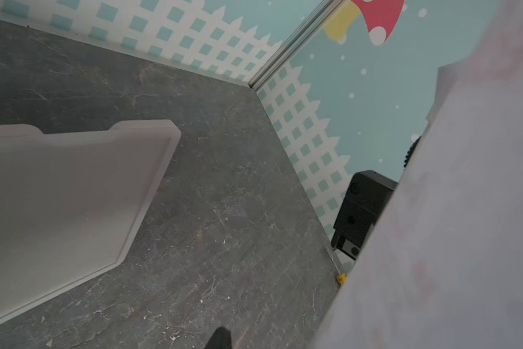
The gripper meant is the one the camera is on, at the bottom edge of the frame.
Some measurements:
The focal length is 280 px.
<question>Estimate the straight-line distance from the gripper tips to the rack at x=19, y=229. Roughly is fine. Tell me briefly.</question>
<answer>0.23 m from the fingertips.</answer>
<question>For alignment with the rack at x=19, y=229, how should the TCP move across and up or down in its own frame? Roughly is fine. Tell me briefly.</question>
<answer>Go 0.20 m to the left and 0.03 m down.</answer>
